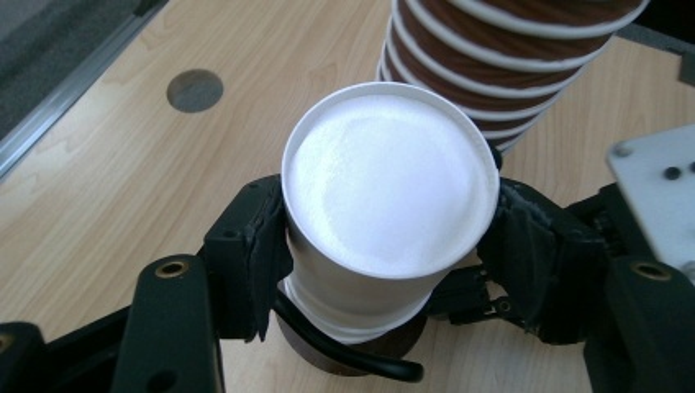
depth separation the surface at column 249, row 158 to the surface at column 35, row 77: 0.813 m
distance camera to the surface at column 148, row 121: 0.303 m
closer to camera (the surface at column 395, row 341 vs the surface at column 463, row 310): the surface at column 463, row 310
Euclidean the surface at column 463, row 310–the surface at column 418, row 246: 0.117 m
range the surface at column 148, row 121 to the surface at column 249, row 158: 0.095 m
